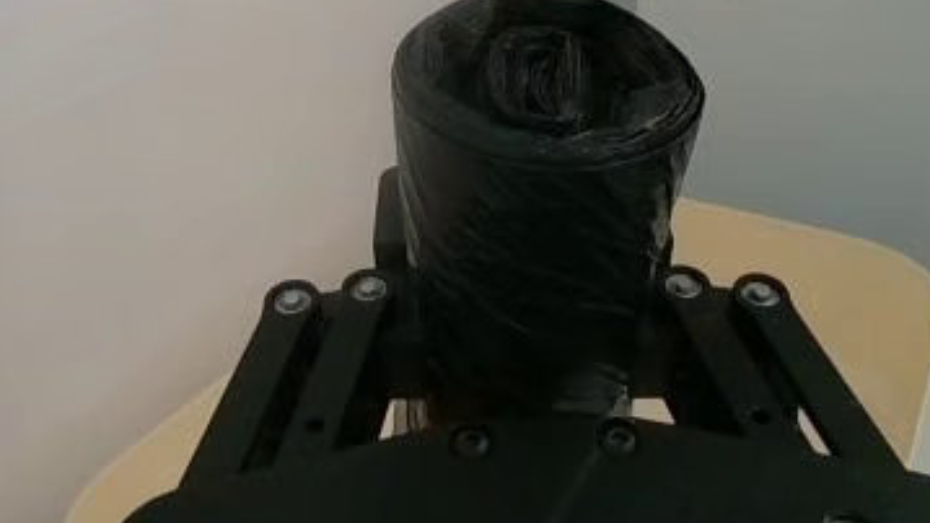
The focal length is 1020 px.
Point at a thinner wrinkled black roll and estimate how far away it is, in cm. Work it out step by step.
Pixel: (532, 211)
Edges: (404, 207), (678, 192)
Size in the image = √((678 − 404)² + (207 − 192)²) = 274 px
True size ≈ 3.9 cm
Distance = focal length × true size ÷ size in the image = 1020 × 3.9 ÷ 274 = 14.5 cm
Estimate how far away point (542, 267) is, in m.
0.142
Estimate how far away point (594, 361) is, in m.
0.151
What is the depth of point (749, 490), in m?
0.113
